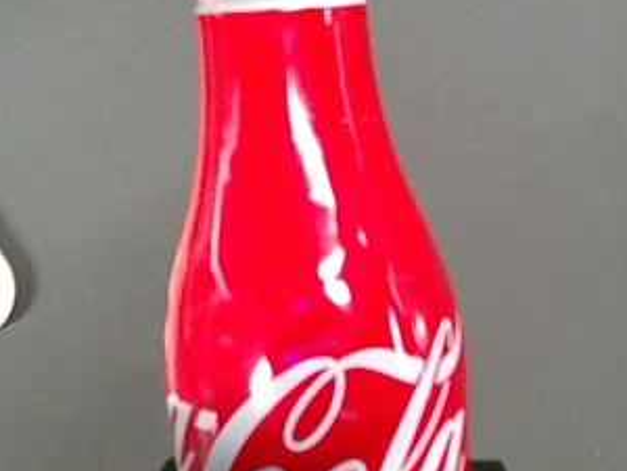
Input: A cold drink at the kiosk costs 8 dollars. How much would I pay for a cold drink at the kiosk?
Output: A cold drink at the kiosk costs 8 dollars.
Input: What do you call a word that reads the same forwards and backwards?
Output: A word that reads the same both ways is called a palindrome.
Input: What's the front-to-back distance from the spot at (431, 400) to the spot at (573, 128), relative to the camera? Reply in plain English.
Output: The camera's distance to the spot at (573, 128) is greater than its distance to the spot at (431, 400) by 37.0 centimetres.
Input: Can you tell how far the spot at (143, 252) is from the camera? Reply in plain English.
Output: The spot at (143, 252) lies at roughly 49.1 centimetres from the camera.
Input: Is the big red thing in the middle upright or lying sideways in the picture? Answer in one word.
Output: Upright
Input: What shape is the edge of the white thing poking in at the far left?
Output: Its visible edge is rounded, like part of a curve.
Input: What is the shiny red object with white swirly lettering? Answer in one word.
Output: Bottle
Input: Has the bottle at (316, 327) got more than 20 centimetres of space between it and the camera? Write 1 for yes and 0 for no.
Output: 0
